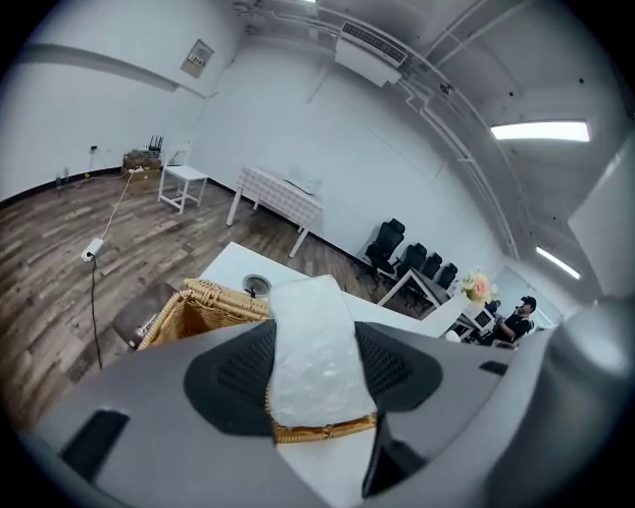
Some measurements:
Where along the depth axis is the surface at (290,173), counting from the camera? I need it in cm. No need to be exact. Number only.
187
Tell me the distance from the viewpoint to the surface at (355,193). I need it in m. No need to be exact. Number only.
2.53
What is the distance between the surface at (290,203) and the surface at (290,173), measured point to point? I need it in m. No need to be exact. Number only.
0.59
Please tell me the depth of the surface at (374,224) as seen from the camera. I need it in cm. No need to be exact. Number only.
277
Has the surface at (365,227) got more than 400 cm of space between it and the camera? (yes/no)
no
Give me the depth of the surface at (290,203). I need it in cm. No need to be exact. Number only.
159
